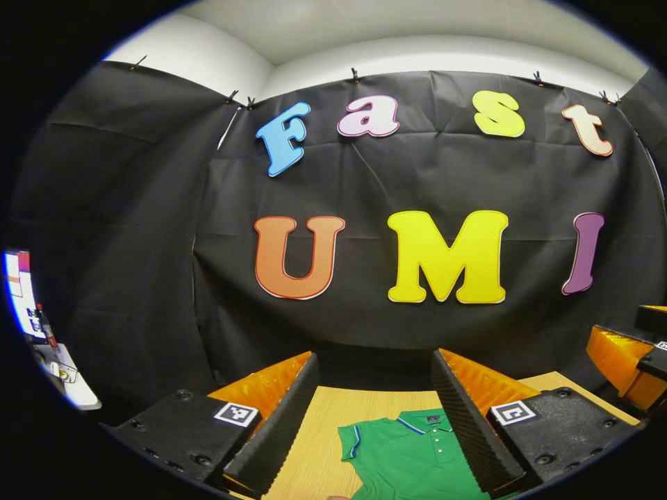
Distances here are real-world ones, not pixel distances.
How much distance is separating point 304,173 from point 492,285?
0.65 m

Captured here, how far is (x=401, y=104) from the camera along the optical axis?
0.55m

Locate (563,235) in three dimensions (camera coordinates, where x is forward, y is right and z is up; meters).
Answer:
(0.361, 0.621, 0.053)

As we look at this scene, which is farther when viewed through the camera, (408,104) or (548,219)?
(408,104)

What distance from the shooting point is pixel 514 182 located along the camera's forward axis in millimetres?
432

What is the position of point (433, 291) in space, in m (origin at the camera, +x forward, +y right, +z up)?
(0.512, 0.251, -0.120)

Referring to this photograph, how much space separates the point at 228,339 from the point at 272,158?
714 millimetres

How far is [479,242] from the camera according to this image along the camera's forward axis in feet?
1.56

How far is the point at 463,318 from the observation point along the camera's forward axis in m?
0.48

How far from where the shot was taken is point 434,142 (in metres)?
0.52

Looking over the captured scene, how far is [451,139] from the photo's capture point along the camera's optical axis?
49.9 centimetres

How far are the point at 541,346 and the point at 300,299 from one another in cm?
78.9

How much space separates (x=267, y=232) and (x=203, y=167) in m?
0.43

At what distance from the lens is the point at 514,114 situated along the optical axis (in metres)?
0.40

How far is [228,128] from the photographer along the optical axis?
28.62 inches

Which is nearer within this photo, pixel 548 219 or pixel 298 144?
pixel 548 219

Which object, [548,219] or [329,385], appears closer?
[548,219]

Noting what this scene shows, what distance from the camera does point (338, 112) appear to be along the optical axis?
62.2cm

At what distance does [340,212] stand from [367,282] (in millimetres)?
227

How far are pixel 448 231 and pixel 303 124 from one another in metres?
0.62

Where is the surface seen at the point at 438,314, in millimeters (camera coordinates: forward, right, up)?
(507, 267, -192)
